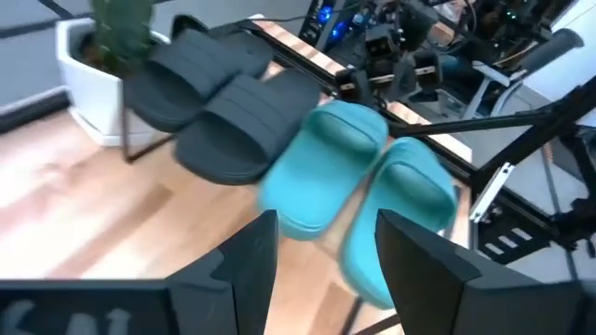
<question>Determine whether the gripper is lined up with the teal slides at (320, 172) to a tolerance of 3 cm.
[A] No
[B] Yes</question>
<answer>A</answer>
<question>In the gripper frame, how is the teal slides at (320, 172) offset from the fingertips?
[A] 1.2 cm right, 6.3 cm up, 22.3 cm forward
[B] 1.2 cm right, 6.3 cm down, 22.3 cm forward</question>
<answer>B</answer>
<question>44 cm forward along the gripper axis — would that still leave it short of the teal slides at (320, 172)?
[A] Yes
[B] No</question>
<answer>B</answer>
